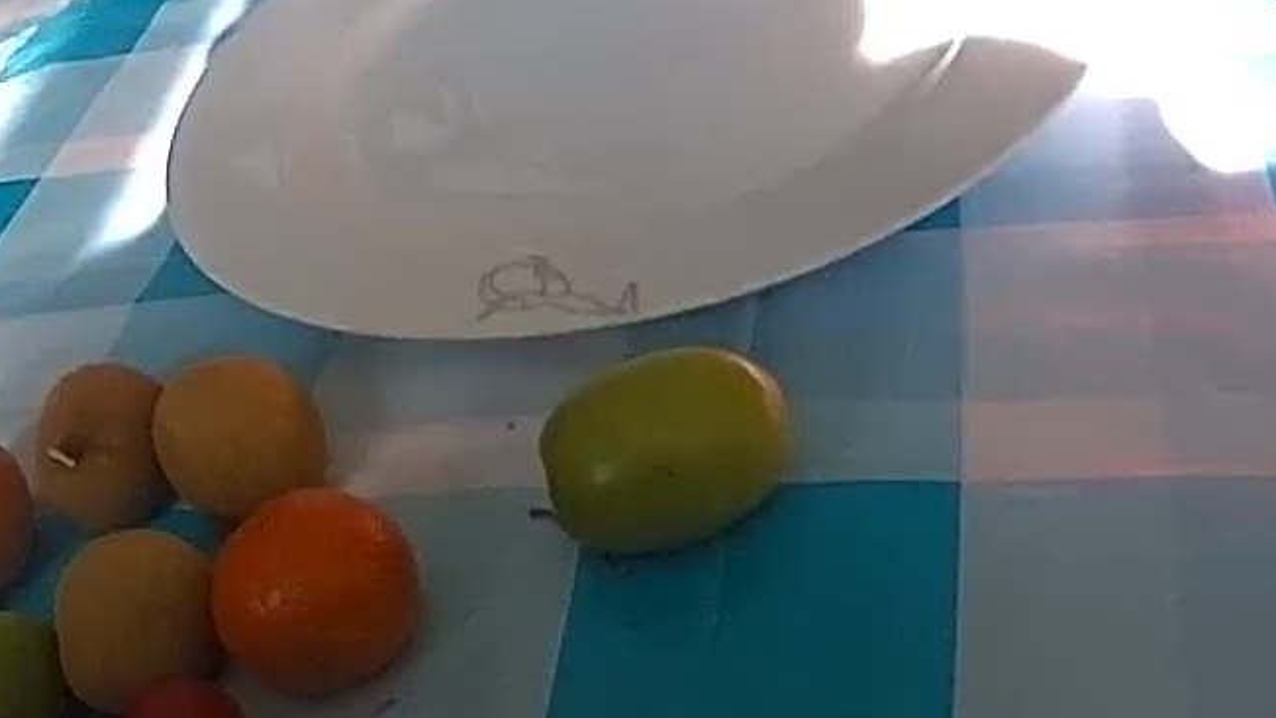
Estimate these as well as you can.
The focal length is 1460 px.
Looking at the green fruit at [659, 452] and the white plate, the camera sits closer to the green fruit.
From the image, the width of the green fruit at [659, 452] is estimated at 3.5 cm.
